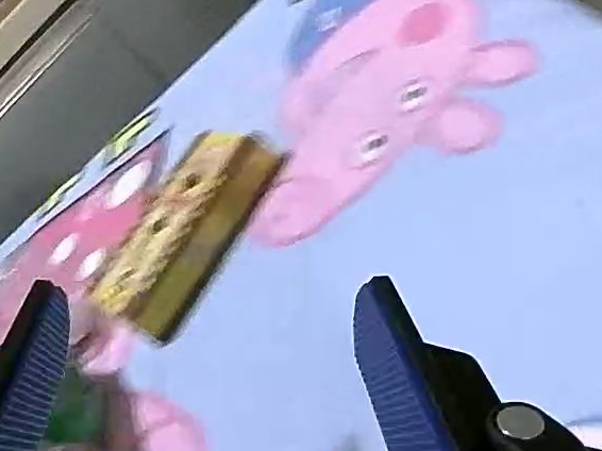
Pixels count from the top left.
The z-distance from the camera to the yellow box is 13.0 in.
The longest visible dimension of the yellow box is 4.6 in.
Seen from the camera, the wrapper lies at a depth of 11.1 in.
